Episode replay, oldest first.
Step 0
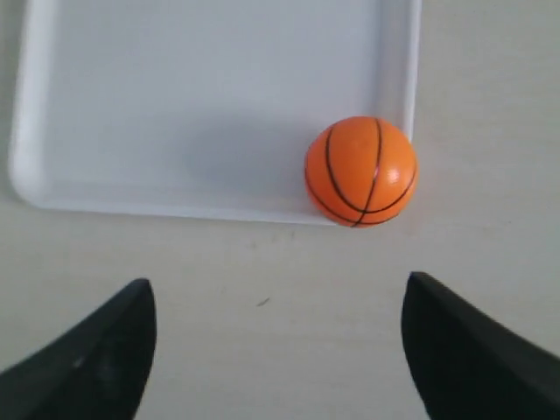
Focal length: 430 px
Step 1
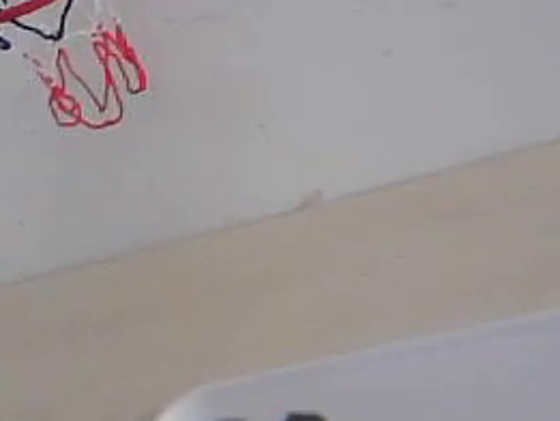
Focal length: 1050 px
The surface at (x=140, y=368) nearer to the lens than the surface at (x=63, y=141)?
yes
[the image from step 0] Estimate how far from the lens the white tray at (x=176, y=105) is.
I'd say 28.9 centimeters.
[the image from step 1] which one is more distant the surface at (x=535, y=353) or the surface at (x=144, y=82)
Looks like the surface at (x=144, y=82).
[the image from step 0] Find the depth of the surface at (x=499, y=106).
About 25.6 centimeters from the camera.
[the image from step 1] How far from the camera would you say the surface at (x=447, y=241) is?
Looks like 63.4 centimeters.
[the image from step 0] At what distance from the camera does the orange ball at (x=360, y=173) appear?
20.8 centimeters.
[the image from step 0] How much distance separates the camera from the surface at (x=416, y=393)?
The surface at (x=416, y=393) sits about 25.4 centimeters away.
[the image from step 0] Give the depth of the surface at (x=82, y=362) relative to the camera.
7.7 centimeters from the camera.
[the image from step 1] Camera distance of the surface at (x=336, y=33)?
68.6 centimeters.
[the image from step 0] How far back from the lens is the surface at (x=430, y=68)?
Depth: 26.4 centimeters.
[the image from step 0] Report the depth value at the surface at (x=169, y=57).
The depth is 29.2 centimeters.
